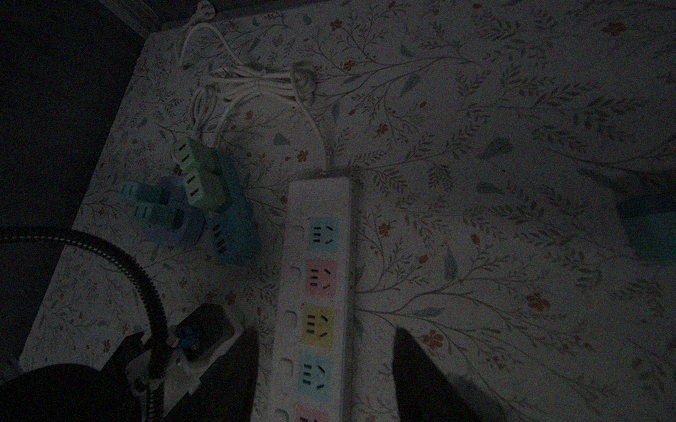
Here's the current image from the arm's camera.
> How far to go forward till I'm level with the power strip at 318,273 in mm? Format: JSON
{"value_mm": 127}
